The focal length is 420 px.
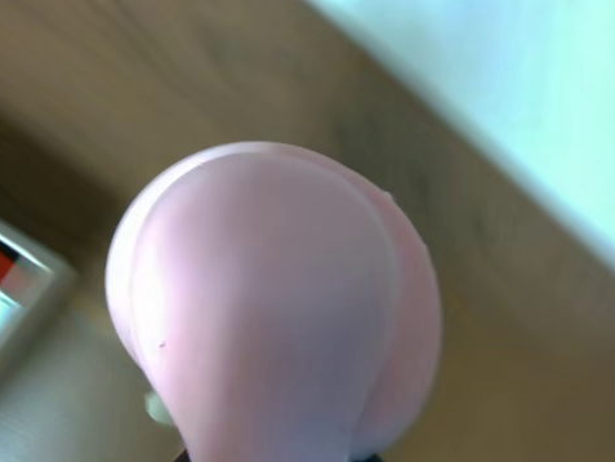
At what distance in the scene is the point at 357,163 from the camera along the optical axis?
380 millimetres

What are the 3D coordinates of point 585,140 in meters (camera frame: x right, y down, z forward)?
(0.243, -0.080, 0.382)

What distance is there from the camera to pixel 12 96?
28.1cm

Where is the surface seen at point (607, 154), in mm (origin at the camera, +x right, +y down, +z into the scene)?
(264, -68, 385)

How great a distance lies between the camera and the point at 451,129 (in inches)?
16.71

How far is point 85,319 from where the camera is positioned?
285mm

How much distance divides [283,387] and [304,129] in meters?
0.322

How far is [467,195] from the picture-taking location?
0.423m

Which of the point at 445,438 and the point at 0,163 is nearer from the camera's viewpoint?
the point at 0,163

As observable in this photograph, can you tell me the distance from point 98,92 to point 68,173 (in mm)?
66

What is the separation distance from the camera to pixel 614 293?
19.15 inches

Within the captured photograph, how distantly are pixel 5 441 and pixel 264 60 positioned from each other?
0.343m

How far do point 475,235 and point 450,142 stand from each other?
94 millimetres

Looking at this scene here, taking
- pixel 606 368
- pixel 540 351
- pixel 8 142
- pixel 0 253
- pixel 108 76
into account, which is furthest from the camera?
pixel 606 368

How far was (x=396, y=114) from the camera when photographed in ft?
1.316

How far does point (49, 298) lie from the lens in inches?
10.90

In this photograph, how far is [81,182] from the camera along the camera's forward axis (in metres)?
0.293

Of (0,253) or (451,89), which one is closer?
(0,253)

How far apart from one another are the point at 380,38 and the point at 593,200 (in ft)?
0.898

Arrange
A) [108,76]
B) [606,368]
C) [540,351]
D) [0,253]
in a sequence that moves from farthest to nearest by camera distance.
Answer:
[606,368] > [540,351] > [108,76] > [0,253]

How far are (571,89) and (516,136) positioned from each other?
0.077 metres

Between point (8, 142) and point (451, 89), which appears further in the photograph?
point (451, 89)

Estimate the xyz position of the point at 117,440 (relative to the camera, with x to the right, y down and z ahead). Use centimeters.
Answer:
(-13.4, 14.8, 28.5)
